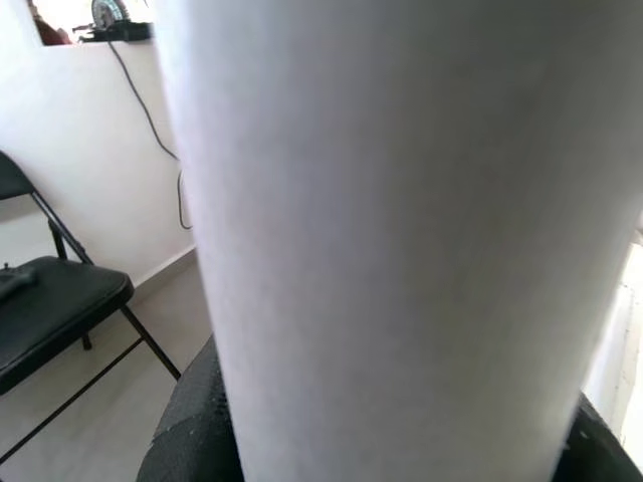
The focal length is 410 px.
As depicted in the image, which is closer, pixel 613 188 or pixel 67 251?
pixel 613 188

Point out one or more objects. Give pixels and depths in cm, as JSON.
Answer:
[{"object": "leg", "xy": [403, 242], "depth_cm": 4.3}]

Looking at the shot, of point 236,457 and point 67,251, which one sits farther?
point 67,251

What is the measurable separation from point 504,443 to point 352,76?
0.174ft

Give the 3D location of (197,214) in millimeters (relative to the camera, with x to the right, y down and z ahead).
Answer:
(-17, -3, 54)

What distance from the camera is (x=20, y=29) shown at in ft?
2.789

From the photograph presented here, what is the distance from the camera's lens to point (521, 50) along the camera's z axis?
0.120 ft

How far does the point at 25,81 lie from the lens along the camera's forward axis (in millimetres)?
876

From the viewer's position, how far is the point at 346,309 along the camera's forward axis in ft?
0.156

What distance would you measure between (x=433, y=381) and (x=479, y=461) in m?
0.018

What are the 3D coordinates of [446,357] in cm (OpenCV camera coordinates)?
(1.5, 1.4, 4.9)

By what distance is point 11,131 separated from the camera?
876 mm

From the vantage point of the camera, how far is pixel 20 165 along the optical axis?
0.906m

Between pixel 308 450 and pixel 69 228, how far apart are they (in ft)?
3.869

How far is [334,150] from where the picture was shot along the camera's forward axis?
4.1 cm

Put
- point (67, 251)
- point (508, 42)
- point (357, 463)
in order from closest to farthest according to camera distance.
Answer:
point (508, 42) < point (357, 463) < point (67, 251)

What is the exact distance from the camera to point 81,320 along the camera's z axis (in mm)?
767

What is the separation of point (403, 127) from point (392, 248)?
0.042ft
